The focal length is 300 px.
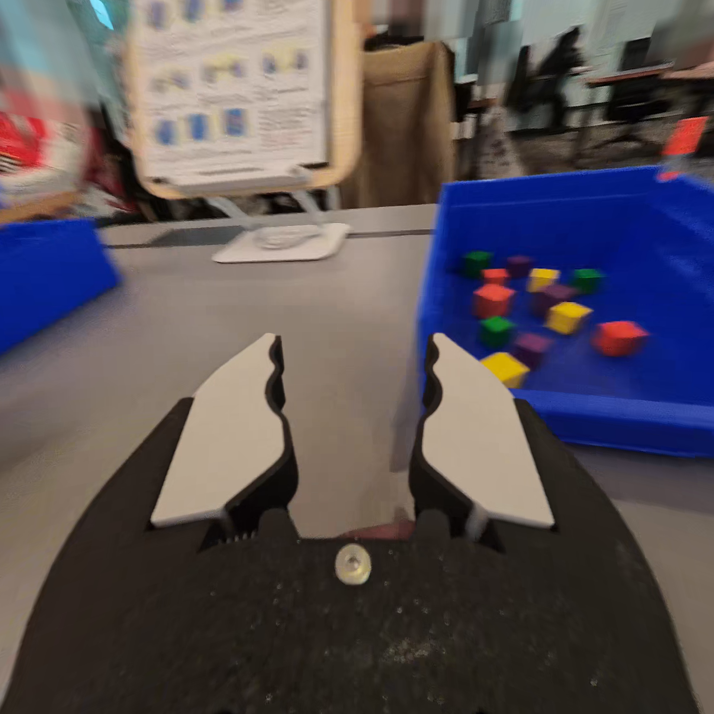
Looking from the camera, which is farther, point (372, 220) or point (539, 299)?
point (372, 220)

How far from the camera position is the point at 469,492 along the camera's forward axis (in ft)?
0.211

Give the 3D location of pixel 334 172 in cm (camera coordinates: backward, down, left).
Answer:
(-39.0, -24.0, 3.0)

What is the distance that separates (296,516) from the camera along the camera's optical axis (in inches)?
7.40

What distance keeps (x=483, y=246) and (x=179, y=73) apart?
0.477m

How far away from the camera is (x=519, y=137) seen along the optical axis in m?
4.889

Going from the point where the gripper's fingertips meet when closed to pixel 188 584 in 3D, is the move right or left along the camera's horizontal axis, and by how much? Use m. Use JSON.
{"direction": "left", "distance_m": 0.026}

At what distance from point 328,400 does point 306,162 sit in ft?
1.060

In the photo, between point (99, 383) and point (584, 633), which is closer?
point (584, 633)

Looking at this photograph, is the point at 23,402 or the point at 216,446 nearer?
the point at 216,446

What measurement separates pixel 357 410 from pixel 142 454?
18.2 cm

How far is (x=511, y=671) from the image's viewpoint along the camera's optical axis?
1.54 inches

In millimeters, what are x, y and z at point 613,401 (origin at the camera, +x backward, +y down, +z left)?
(-162, 24, -139)

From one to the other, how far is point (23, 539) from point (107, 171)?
1.609 m

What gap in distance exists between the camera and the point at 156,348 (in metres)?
0.350

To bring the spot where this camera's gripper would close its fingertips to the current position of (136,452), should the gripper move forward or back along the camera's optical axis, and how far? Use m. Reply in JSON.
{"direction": "back", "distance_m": 0.071}

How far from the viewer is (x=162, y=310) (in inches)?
16.61

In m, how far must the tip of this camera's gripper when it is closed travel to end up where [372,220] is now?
0.540

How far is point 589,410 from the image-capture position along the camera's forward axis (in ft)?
0.525

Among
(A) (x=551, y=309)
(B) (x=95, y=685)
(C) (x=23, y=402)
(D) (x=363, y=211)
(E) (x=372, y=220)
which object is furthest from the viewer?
(D) (x=363, y=211)

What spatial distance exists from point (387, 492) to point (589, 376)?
18.7 centimetres

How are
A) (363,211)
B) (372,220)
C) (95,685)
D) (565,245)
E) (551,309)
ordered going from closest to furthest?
(95,685)
(551,309)
(565,245)
(372,220)
(363,211)

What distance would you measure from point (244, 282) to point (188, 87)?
267 mm

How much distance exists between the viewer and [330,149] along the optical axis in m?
0.385

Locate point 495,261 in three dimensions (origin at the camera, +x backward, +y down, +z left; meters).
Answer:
(-0.390, -0.125, -0.180)

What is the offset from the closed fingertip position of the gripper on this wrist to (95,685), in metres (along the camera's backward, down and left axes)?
(0.106, 0.051, 0.032)

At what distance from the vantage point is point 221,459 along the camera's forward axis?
2.78 inches
